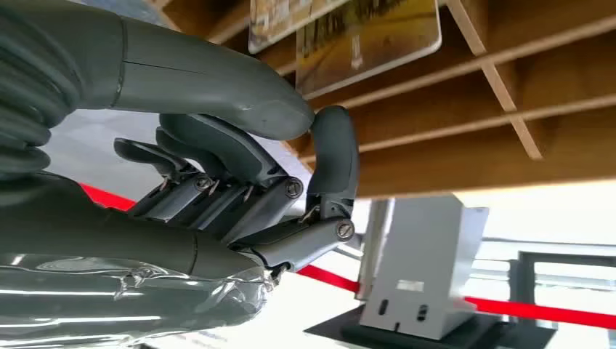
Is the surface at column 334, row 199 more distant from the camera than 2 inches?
Yes.
